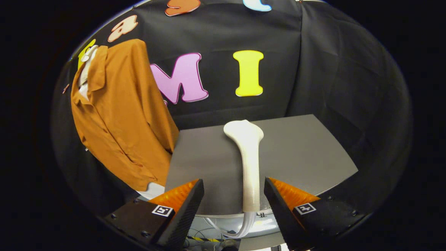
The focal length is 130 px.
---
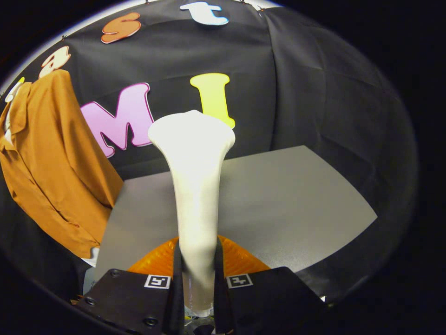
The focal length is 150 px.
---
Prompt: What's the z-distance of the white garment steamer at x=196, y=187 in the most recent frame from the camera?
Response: About 10.7 centimeters.

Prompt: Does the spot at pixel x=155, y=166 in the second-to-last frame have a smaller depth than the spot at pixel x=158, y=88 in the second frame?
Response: Yes.

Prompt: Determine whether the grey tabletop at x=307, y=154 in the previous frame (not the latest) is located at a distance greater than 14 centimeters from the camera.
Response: Yes.

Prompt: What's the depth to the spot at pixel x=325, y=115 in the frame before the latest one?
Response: About 67.3 centimeters.

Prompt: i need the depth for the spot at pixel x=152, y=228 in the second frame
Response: About 22.6 centimeters.

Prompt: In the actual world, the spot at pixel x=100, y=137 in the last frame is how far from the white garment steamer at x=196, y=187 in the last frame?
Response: About 74.7 centimeters.

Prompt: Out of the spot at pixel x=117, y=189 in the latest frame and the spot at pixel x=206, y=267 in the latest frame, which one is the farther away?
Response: The spot at pixel x=117, y=189 in the latest frame.

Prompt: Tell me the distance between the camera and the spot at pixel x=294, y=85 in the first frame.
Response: About 80.3 centimeters.

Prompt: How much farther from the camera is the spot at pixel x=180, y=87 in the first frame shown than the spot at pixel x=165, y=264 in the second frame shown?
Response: 61.5 centimeters.

